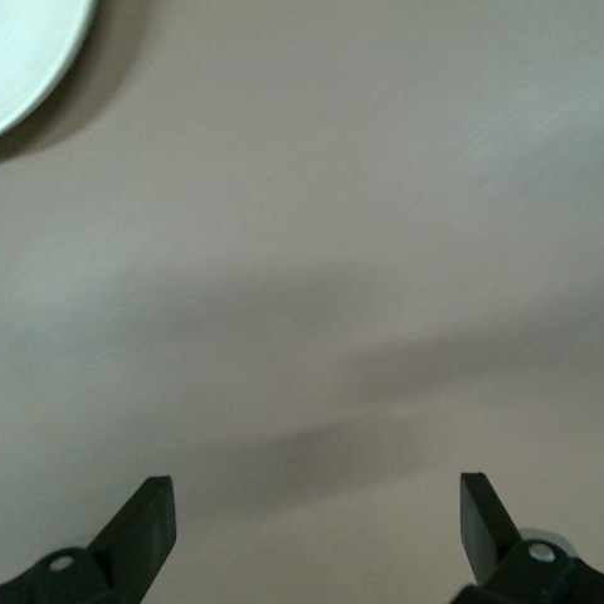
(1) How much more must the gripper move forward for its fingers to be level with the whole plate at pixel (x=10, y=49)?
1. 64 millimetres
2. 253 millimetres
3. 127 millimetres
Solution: 1. 64 millimetres
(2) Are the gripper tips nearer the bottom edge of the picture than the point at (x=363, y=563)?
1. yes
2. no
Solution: 2. no
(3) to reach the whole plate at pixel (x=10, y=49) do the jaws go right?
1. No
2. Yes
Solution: 1. No
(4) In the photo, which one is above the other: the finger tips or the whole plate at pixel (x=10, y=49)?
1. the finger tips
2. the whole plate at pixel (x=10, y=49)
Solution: 2. the whole plate at pixel (x=10, y=49)
